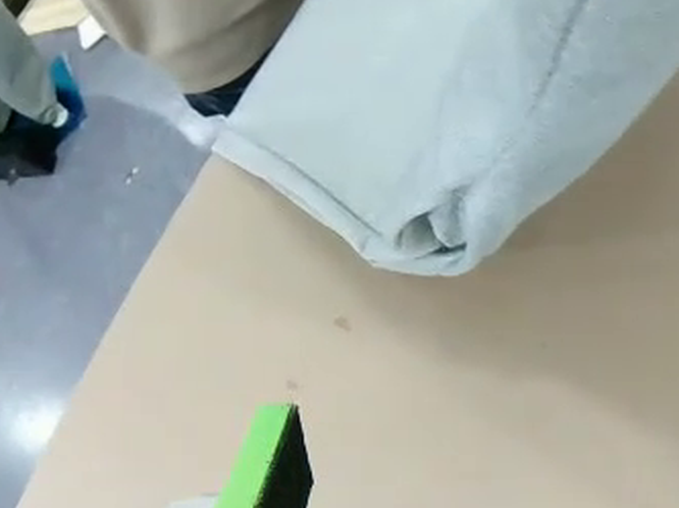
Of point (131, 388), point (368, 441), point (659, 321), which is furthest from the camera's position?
point (131, 388)

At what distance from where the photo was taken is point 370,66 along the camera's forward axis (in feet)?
1.858

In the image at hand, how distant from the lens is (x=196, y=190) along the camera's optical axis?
602 millimetres

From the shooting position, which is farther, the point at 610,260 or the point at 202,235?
the point at 202,235

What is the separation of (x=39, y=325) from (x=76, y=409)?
1.394 metres

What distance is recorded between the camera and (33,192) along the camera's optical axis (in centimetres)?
203.3

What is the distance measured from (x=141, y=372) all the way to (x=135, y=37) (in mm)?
303

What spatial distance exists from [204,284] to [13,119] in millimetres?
1830

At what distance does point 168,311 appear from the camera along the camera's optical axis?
57.7 cm

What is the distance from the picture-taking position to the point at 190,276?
57.8 cm

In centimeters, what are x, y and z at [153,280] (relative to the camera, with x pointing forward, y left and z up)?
(59.3, 15.2, -2.3)

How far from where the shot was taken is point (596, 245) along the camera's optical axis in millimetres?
450

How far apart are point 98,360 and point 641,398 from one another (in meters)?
0.420

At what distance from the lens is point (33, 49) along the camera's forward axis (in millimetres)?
1956

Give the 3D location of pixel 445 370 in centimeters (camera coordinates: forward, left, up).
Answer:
(47.0, -6.7, -7.6)

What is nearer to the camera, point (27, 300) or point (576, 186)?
point (576, 186)

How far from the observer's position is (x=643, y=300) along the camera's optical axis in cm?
42.7

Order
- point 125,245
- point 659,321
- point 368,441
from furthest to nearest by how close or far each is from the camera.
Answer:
point 125,245, point 368,441, point 659,321

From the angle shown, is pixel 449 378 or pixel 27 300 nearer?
pixel 449 378

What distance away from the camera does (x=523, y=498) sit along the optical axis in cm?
42.6

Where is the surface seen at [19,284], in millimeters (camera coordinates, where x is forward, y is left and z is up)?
(1941, 897, -102)

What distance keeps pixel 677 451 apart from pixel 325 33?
42.0cm

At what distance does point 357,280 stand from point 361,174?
80 millimetres
